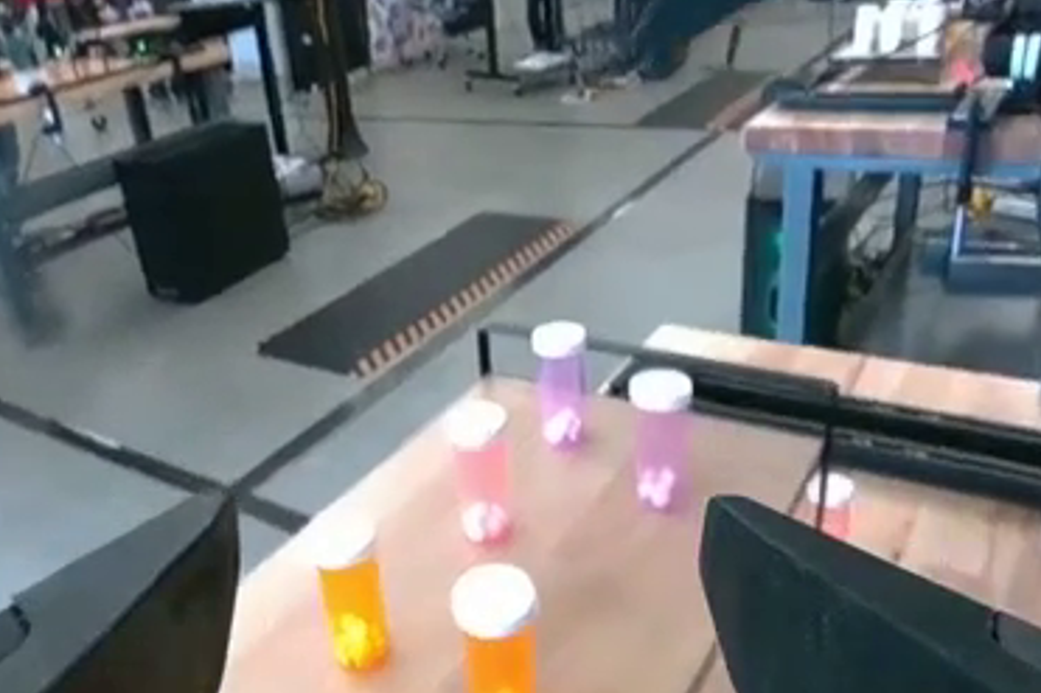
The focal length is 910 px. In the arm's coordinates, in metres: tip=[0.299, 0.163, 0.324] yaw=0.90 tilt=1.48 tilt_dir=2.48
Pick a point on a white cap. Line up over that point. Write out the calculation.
White cap: at (492, 593)
Going straight down, the gripper lands: below the image
Gap right in the image ~ 0.001 m
Gap up in the image ~ 0.145 m
Image right, in the arm's axes = (cos(yaw), sin(yaw)) = (cos(0.90), sin(0.90)) = (0.622, 0.783)
Image up, in the arm's axes = (-sin(yaw), cos(yaw)) = (-0.783, 0.622)
Move = gap right * image right + gap up * image up = 0.001 * (0.622, 0.783) + 0.145 * (-0.783, 0.622) = (-0.113, 0.091) m
New position = tip + move = (0.299, 0.163) + (-0.113, 0.091) = (0.186, 0.254) m
Distance to move = sqrt((-0.113)**2 + 0.091**2) = 0.145 m
Already lined up (within 0.02 m)? 0.145 >= 0.02, so no
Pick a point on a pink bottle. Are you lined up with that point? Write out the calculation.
Pink bottle: at (559, 340)
Going straight down, the gripper lands: below the image
Gap right in the image ~ 0.051 m
Gap up in the image ~ 0.333 m
Image right, in the arm's axes = (cos(yaw), sin(yaw)) = (cos(0.90), sin(0.90)) = (0.622, 0.783)
Image up, in the arm's axes = (-sin(yaw), cos(yaw)) = (-0.783, 0.622)
Move = gap right * image right + gap up * image up = 0.051 * (0.622, 0.783) + 0.333 * (-0.783, 0.622) = (-0.229, 0.247) m
New position = tip + move = (0.299, 0.163) + (-0.229, 0.247) = (0.070, 0.410) m
Distance to move = sqrt((-0.229)**2 + 0.247**2) = 0.337 m
Lined up (within 0.02 m)? 0.337 >= 0.02, so no
